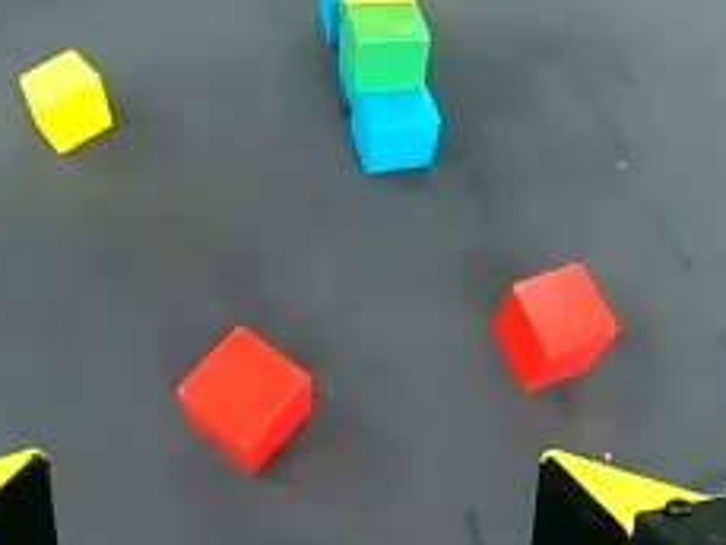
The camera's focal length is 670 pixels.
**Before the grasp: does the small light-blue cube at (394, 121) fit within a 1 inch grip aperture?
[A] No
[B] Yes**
A

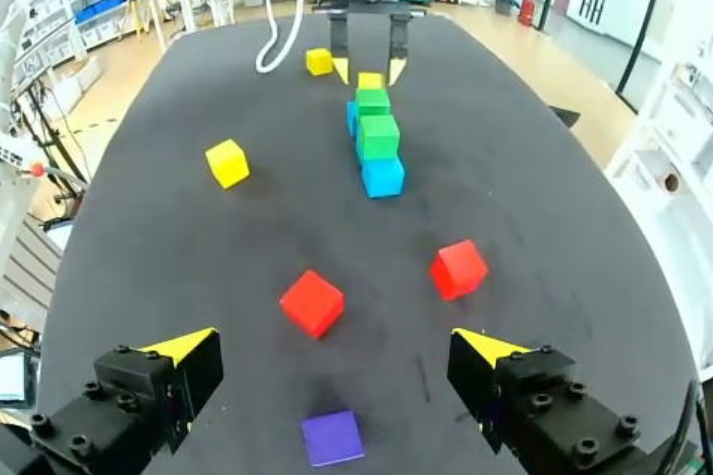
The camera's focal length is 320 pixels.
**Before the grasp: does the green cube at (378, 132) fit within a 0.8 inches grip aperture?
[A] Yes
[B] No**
B

